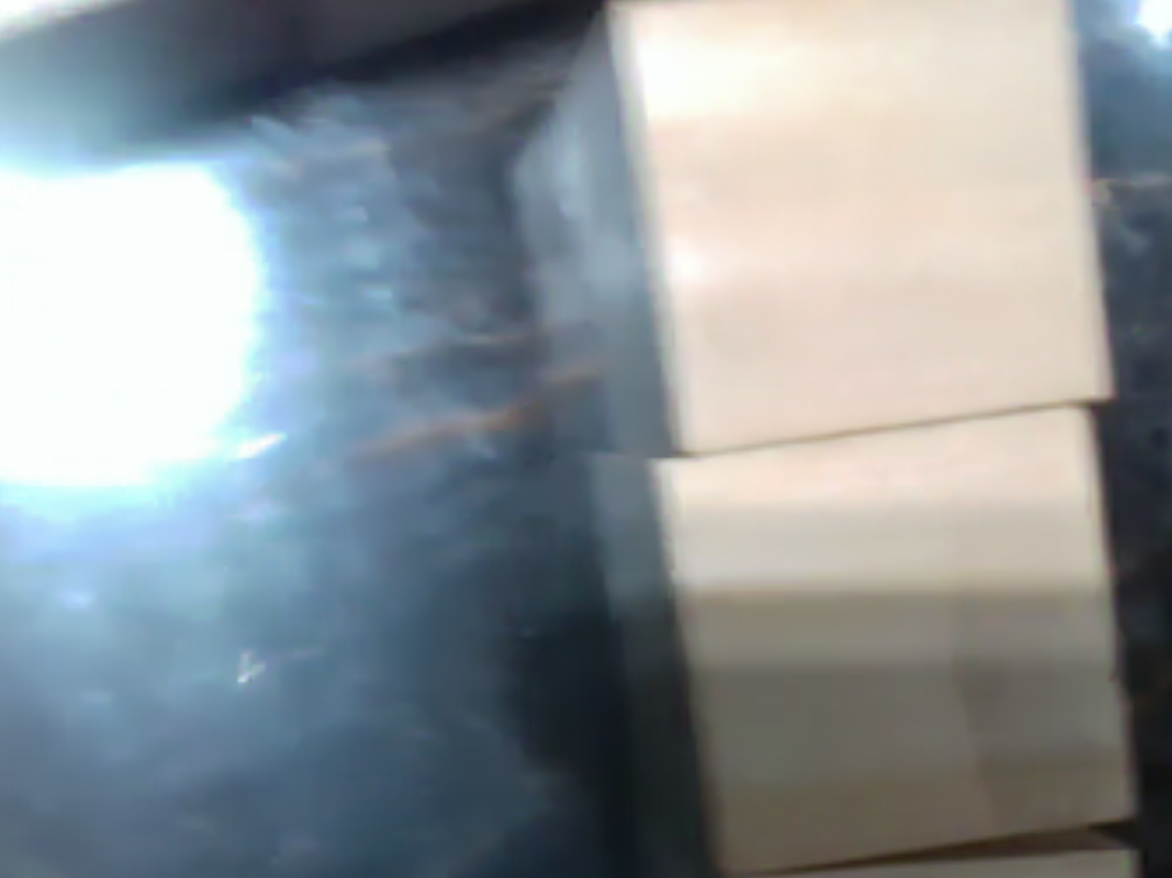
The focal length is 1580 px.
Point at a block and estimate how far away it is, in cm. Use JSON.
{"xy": [809, 215], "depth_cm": 21.1}
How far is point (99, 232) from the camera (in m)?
0.256
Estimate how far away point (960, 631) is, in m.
0.220
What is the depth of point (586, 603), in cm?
27.2
